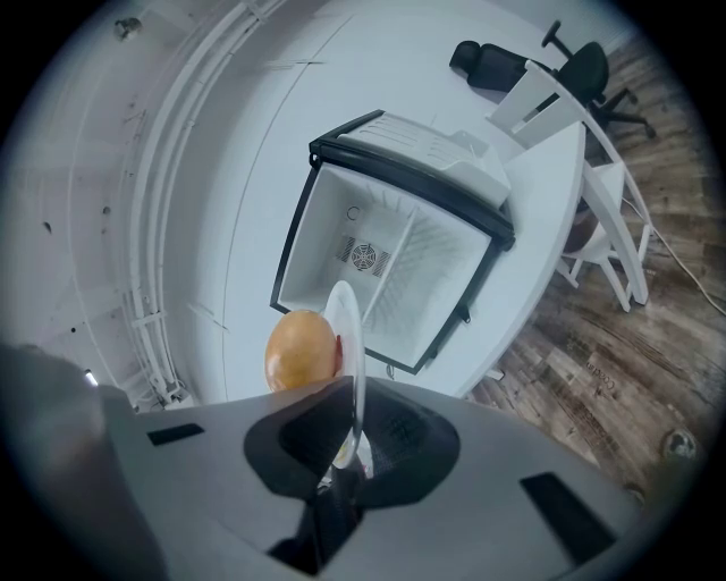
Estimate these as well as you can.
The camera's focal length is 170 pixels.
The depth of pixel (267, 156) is 0.962 meters.
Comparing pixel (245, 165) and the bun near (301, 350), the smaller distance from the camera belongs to the bun near (301, 350).
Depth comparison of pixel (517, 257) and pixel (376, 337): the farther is pixel (376, 337).
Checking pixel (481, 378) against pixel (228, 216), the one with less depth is pixel (481, 378).
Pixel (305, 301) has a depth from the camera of 0.509 meters.
